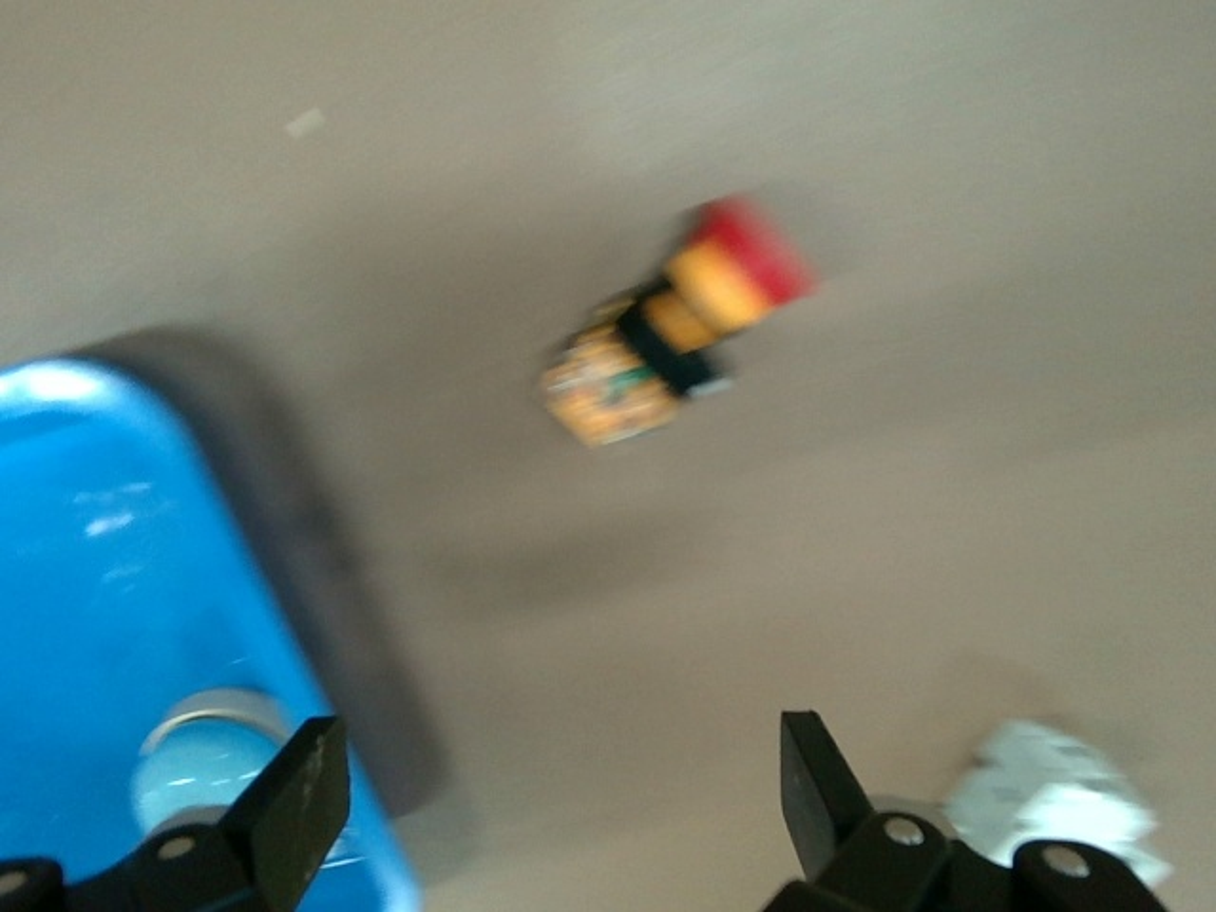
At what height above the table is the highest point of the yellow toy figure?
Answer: About 3.1 cm
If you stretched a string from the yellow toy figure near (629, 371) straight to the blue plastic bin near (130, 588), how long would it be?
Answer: About 20.4 cm
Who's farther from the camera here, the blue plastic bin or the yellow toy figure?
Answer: The blue plastic bin
